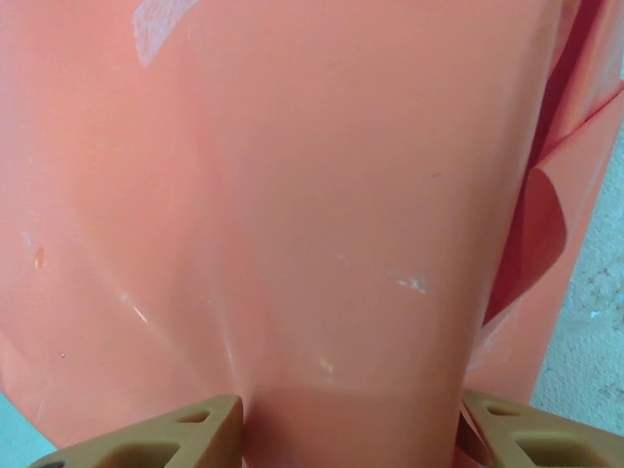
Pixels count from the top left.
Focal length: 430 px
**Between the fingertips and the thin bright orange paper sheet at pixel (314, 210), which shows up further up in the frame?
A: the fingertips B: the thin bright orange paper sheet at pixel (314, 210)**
B

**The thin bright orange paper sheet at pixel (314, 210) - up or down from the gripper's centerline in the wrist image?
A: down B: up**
B

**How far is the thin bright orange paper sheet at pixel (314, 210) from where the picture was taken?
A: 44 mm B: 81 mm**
B

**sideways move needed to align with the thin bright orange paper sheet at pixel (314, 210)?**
7 mm to the left.

